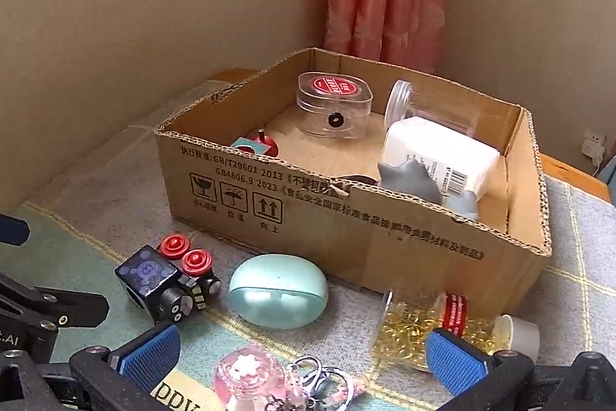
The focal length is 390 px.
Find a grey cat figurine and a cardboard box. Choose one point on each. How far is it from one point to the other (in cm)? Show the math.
Grey cat figurine: at (410, 177), depth: about 23.4 cm
Cardboard box: at (373, 237), depth: about 21.6 cm
Offset across the image: about 4.7 cm
Depth offset = 23.4 - 21.6 = 1.8 cm
Straight-line distance = sqrt(offset across the image^2 + depth offset^2) = sqrt(4.7^2 + 1.8^2) = 5.0 cm
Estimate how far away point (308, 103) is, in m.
0.346
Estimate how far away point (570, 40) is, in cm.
93.5
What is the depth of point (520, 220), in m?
0.249
